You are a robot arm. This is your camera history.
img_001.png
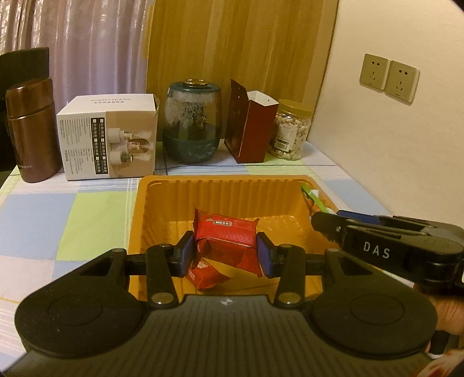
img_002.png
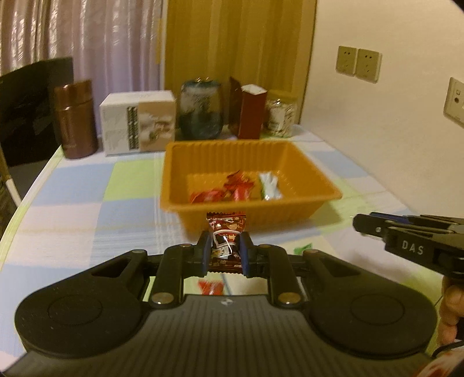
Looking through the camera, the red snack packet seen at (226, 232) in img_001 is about 14.2 centimeters away.
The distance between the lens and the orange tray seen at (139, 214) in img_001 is 22.4 centimeters.
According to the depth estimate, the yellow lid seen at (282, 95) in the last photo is 59.3 centimeters from the camera.
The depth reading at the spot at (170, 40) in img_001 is 39.1 centimeters.
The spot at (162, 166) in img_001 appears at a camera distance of 42.8 centimeters.
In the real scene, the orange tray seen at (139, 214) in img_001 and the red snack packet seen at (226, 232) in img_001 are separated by 12.6 centimeters, point to point.
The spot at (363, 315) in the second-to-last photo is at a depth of 4.5 centimeters.
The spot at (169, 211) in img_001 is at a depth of 30.2 centimeters.
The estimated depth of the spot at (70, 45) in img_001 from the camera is 80.8 centimeters.
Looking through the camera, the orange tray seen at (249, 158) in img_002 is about 45.6 centimeters away.
